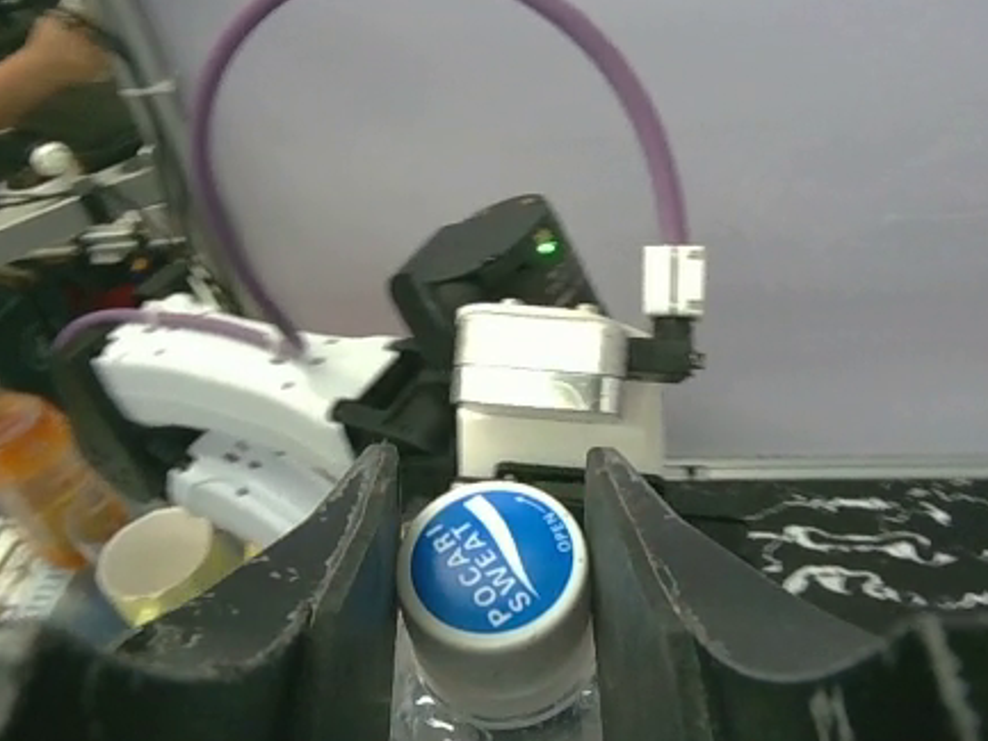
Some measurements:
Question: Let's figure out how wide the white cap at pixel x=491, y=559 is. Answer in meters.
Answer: 0.026m

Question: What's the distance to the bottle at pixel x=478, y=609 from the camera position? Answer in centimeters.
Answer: 12.3cm

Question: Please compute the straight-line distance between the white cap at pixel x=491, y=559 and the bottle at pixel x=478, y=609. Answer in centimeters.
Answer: 0.8cm

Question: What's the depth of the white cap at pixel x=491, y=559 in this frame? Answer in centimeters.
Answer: 12.8cm

